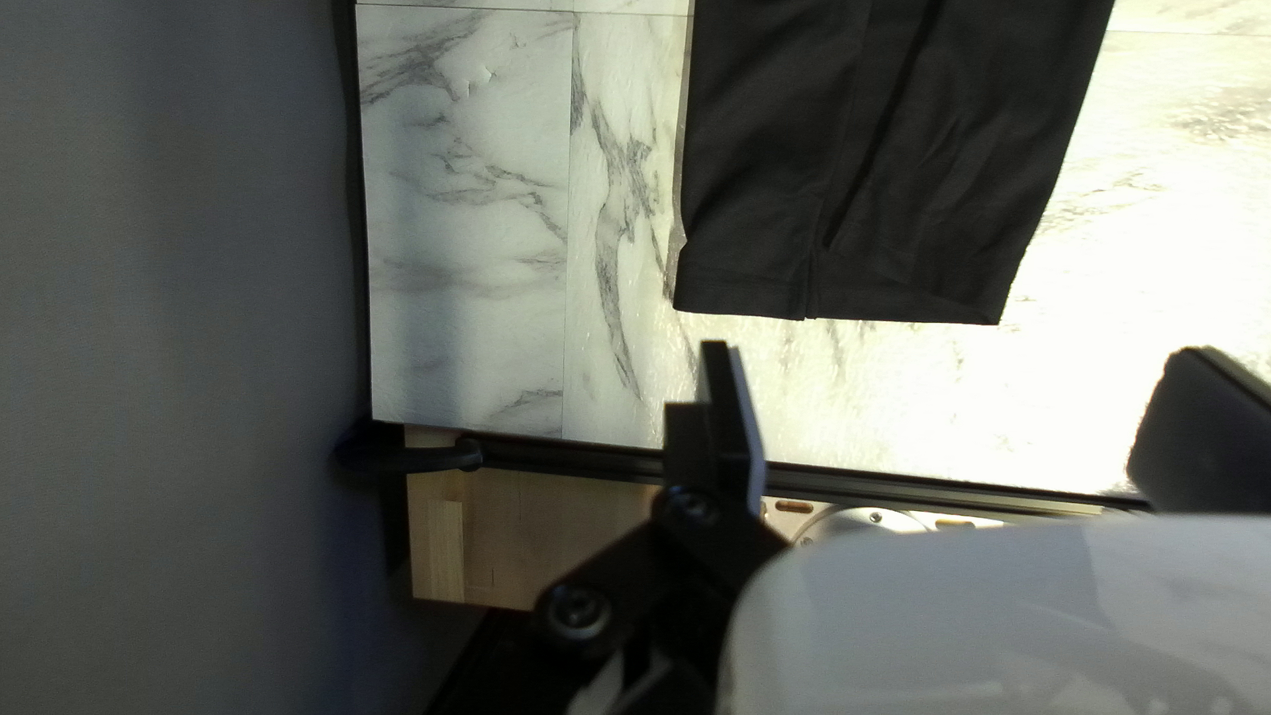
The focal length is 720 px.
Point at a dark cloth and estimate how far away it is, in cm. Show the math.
Pixel: (880, 118)
Endpoints: (684, 153), (1061, 162)
Size in the image = sqrt((1061 - 684)**2 + (162 - 153)**2) = 377 px
Real size ~ 24.3 cm
Depth = focal length * real size / size in the image = 720 * 24.3 / 377 = 46.4 cm
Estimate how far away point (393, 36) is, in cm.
50.2
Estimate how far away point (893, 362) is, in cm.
51.5
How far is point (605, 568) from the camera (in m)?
0.099
